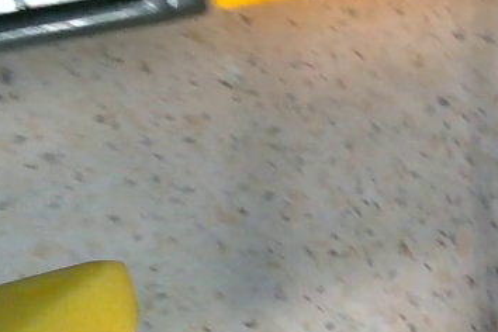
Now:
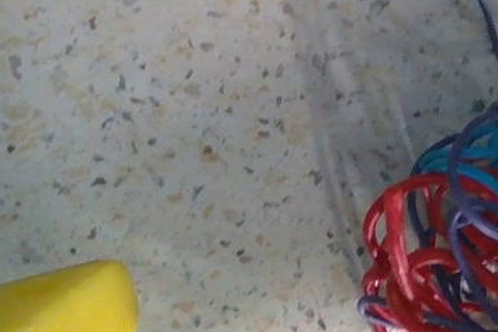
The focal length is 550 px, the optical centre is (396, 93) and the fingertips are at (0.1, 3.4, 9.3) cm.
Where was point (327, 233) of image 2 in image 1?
[472, 326]
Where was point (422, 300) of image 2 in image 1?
out of view
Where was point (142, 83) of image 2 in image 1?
[372, 191]
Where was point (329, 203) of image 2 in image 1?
[477, 303]
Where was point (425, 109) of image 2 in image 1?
out of view
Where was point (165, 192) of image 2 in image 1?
[372, 269]
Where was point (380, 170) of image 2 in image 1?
out of view
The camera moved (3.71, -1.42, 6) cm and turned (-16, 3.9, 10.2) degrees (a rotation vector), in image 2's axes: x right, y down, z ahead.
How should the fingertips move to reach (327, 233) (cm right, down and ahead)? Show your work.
Same point in image 1: (472, 326)
Lens distortion: small
With the camera's turn undone = (472, 326) rotated by (16, -3.9, -10.2) degrees = (454, 147)
Parallax in x = 454 - 327 = 127 px
Pixels from centre = 454 - 396 = 58 px
Depth = (focal length * move right - pixels from centre * move ahead) / parallax = (550 * 3.71 - 58 * 6) / 127 = (2040.5 - 348) / 127 = 1692.5 / 127 = 13.3 cm
Right of the camera = (x - centre x) * depth / focal length = (327 - 396) * 13.3 / 550 = -1.7 cm
Down from the camera = (y - centre y) * depth / focal length = (233 - 93) * 13.3 / 550 = 3.4 cm
Offset = (right, down, depth) - fingertips = (-1.7, 3.4, 13.3) - (0.1, 3.4, 9.3) = (-1.8, 0.0, 4.0) cm
Between the fingers? no
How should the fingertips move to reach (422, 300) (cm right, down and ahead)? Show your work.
Same point in image 1: out of view, so can't triangulate
Depth ≈ 10.4 cm
Right of the camera = (x - centre x) * depth / focal length = (422 - 396) * 10.4 / 550 = 0.5 cm
Down from the camera = (y - centre y) * depth / focal length = (300 - 93) * 10.4 / 550 = 3.9 cm
Offset = (right, down, depth) - fingertips = (0.5, 3.9, 10.4) - (0.1, 3.4, 9.3) = (0.4, 0.5, 1.1) cm
Between the fingers? maybe
